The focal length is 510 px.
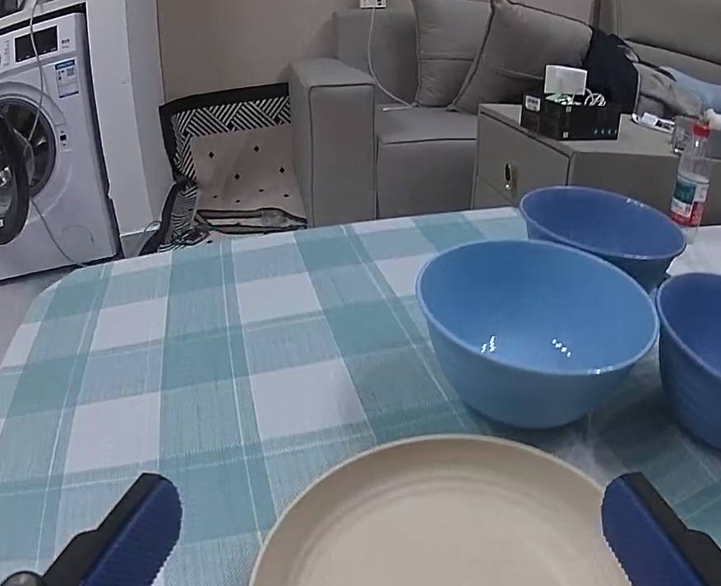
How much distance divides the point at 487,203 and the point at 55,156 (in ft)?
4.33

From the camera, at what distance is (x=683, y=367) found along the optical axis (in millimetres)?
281

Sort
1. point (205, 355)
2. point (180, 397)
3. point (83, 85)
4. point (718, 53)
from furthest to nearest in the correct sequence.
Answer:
point (718, 53)
point (83, 85)
point (205, 355)
point (180, 397)

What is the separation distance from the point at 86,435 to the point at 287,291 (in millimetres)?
245

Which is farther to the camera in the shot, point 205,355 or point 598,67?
point 598,67

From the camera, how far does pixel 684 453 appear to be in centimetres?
30.2

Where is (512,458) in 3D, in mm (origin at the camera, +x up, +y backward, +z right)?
(-93, -265, 86)

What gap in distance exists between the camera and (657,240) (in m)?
0.46

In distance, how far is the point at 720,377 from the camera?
0.805 feet

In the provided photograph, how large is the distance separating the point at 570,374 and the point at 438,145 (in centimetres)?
124.6

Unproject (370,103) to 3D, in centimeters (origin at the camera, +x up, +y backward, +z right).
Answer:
(51.7, -131.1, 2.2)

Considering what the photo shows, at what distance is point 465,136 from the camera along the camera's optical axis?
1.46 m

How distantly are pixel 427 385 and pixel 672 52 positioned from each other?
8.322 ft

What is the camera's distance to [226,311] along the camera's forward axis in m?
0.48

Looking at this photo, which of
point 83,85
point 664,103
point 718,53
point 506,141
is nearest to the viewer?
point 506,141

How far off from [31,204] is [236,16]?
3.471ft

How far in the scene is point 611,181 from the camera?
34.12 inches

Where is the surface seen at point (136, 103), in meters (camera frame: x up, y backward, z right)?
(0.608, -1.415, -0.716)

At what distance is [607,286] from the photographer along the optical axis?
0.36 metres

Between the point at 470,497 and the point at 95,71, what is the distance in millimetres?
1586

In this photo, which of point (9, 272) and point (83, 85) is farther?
point (9, 272)

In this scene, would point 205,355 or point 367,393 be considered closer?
point 367,393

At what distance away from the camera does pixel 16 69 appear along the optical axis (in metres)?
1.18
